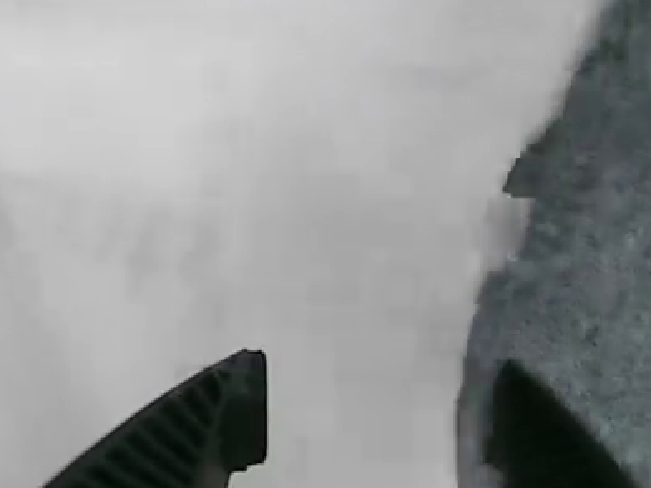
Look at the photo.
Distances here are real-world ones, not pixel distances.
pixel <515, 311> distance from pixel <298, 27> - 87 mm.
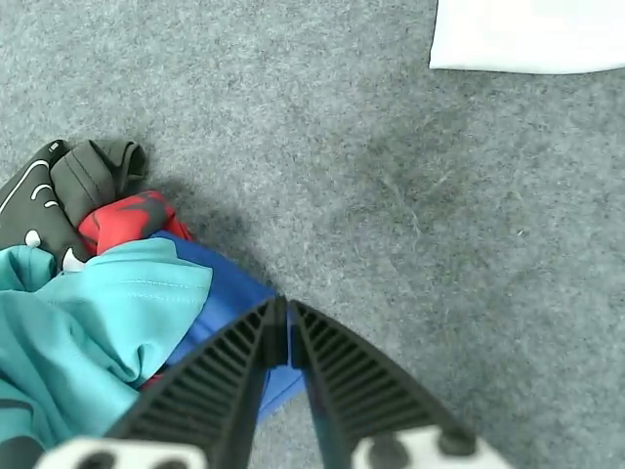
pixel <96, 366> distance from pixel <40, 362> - 22 mm.
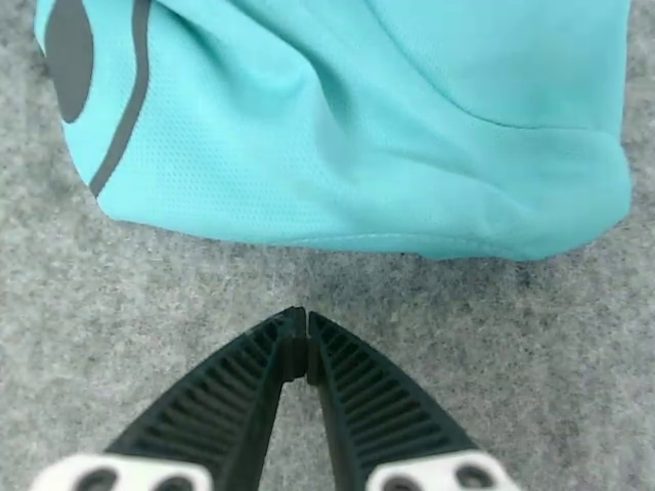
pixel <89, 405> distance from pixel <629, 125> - 186 mm.
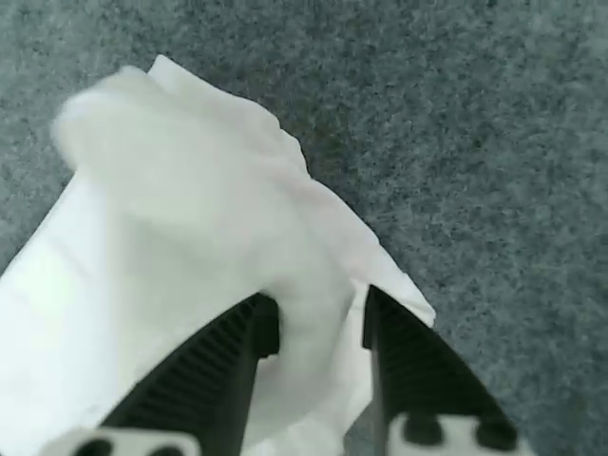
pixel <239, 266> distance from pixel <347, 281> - 38 mm.
